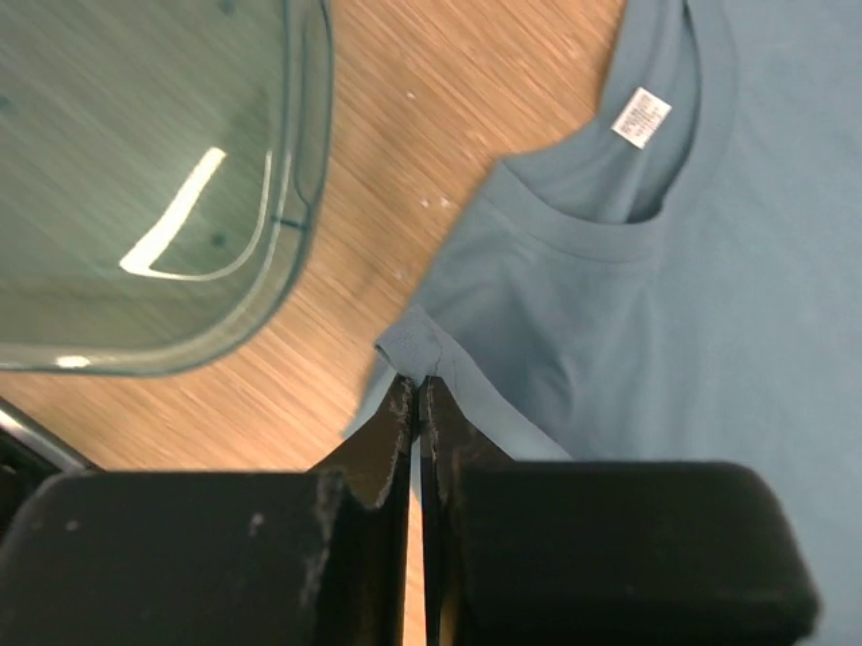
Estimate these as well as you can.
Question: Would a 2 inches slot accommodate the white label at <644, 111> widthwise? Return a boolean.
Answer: true

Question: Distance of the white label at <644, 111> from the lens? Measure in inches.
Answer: 10.9 inches

